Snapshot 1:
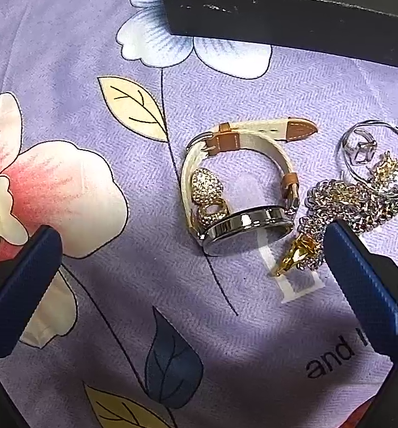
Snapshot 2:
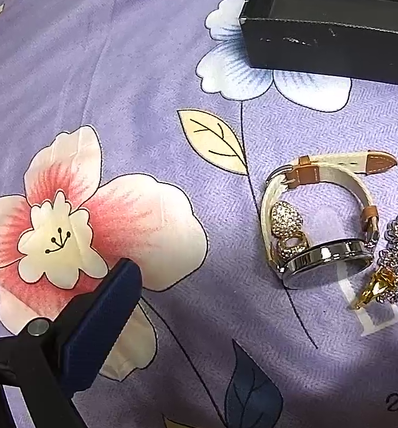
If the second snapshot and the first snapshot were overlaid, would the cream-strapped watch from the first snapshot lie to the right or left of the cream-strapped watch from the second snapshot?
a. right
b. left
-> b
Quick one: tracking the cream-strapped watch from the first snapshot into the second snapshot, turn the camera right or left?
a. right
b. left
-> a
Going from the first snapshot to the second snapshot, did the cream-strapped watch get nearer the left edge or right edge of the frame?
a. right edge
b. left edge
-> a
